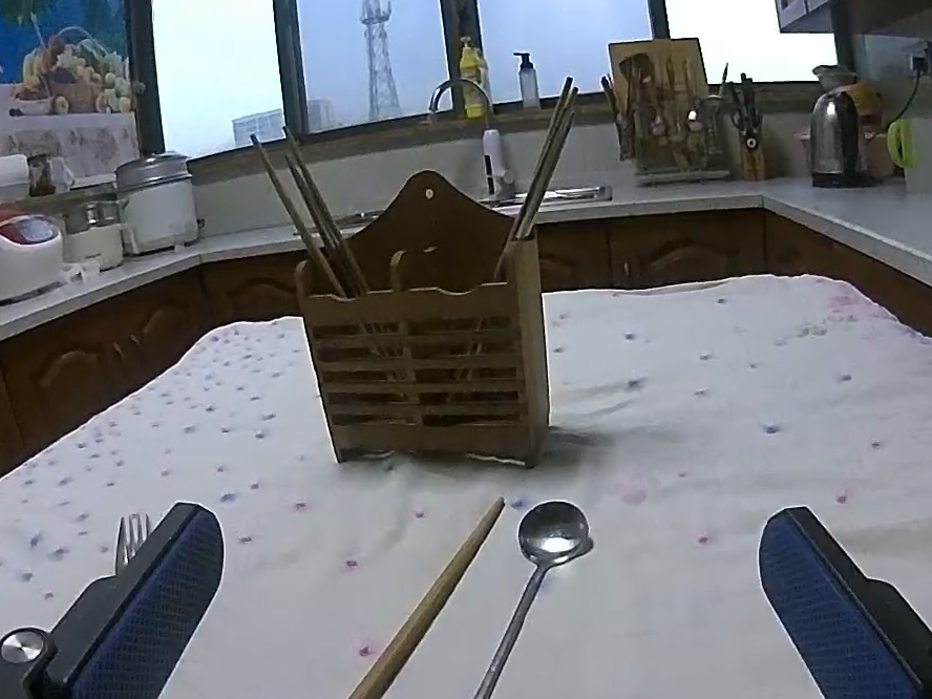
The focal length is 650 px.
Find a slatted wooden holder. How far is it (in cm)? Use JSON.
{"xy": [435, 361], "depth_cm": 39.9}
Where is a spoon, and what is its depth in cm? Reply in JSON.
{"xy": [552, 531], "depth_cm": 30.4}
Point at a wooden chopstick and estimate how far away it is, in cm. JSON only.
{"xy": [388, 664], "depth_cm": 23.5}
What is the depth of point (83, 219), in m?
1.53
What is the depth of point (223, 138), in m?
2.31
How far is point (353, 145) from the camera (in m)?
2.08
